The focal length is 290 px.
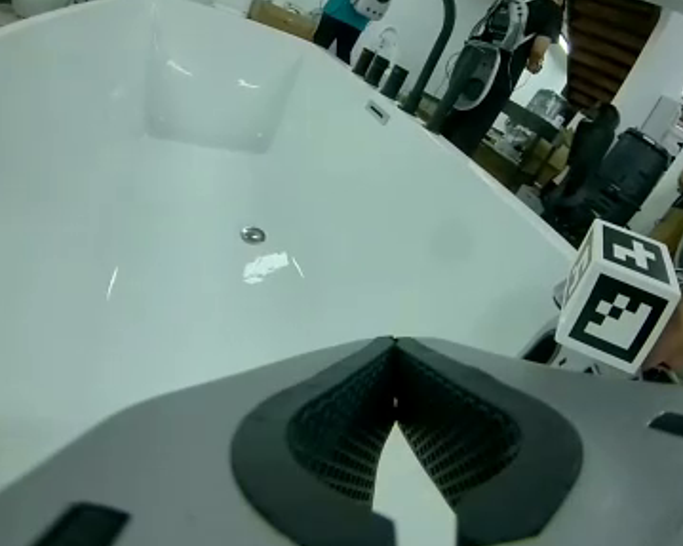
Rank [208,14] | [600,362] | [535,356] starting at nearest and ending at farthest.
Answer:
[600,362]
[535,356]
[208,14]

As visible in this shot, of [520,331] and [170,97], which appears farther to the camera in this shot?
[170,97]

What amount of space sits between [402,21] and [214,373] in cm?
419.6

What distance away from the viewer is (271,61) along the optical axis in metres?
0.916

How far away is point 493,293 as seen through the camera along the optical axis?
0.388 m

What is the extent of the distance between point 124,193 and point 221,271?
1.144 ft

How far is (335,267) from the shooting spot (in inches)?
27.58

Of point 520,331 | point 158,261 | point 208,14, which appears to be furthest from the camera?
point 208,14

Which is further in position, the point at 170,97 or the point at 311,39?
the point at 311,39

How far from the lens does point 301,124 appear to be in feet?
2.948

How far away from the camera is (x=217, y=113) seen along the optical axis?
0.932 m

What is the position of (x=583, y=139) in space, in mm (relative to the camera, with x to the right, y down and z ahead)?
(1588, -808, 1344)

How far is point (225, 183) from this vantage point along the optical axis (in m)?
0.864

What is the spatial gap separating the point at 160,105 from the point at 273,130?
0.427 meters

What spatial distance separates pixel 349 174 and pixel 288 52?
2.329ft

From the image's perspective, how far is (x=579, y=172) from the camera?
54.17 inches

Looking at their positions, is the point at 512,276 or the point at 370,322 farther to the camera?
the point at 370,322

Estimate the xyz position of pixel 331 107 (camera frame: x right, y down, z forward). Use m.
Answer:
(-0.041, -0.476, 0.749)

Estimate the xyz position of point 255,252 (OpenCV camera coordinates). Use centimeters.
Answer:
(-21.9, -4.9, 73.9)

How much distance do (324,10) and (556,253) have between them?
2878mm

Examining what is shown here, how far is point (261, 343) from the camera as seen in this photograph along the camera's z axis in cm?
58.5

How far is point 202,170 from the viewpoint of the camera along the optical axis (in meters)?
0.861

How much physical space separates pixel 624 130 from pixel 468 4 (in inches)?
115.03
